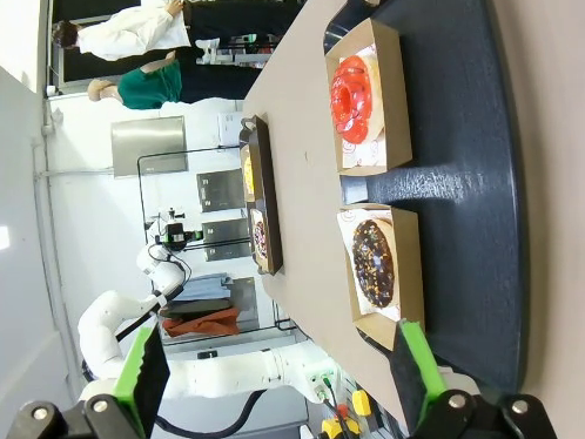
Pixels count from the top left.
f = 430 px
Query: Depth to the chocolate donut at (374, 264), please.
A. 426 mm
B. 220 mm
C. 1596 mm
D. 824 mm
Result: A. 426 mm
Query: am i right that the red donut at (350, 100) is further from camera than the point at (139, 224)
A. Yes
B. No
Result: B. No
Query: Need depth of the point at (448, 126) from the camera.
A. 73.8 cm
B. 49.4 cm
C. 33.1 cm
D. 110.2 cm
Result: C. 33.1 cm
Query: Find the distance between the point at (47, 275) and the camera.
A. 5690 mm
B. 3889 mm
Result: B. 3889 mm
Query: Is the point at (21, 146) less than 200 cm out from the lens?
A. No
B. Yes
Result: A. No
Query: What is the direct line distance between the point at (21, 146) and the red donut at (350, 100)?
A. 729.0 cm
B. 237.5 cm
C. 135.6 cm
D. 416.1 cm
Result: D. 416.1 cm
